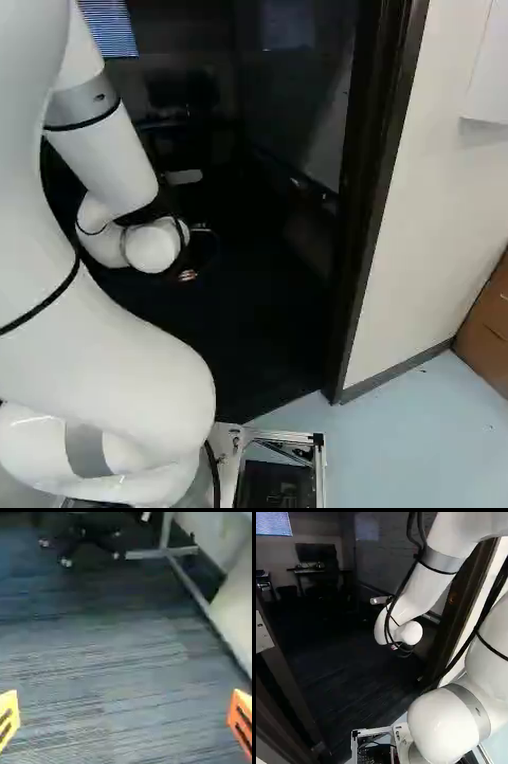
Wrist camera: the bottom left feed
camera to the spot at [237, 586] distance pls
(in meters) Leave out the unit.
1.43
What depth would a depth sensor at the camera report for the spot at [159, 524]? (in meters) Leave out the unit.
2.59
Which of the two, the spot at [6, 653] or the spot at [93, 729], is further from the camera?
spot at [6, 653]
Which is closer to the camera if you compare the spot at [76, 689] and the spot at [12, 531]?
spot at [76, 689]
